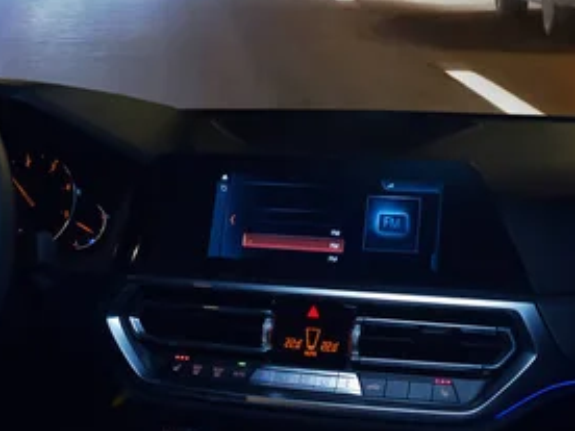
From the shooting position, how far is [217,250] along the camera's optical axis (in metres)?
3.25

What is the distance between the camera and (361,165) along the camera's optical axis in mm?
3283

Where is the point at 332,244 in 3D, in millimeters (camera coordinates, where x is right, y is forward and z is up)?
(83, 3182, -54)

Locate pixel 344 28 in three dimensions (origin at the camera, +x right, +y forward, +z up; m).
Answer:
(0.49, 14.60, 1.59)

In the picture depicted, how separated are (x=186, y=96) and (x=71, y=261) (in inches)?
264

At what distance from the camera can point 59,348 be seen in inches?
132

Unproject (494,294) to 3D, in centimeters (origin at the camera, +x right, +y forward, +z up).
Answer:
(36, 301, -14)

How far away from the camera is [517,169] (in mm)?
3542

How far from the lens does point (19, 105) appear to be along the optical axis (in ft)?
12.1

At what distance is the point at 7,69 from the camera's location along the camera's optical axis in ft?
37.8

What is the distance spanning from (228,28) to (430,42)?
2.33 m

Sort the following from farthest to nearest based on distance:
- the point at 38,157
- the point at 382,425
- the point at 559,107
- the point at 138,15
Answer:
the point at 138,15, the point at 559,107, the point at 38,157, the point at 382,425

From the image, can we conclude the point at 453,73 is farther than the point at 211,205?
Yes

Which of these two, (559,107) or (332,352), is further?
(559,107)

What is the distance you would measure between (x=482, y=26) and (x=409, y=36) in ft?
3.83

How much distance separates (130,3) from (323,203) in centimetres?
1441

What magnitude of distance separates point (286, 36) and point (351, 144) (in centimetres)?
1022

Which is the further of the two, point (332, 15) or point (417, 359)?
point (332, 15)

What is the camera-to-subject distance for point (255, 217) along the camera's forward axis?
3.28 metres

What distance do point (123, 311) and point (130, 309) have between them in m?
0.01

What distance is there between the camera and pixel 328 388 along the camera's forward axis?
3.05 metres

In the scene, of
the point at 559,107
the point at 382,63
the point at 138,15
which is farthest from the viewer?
the point at 138,15

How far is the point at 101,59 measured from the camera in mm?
12136
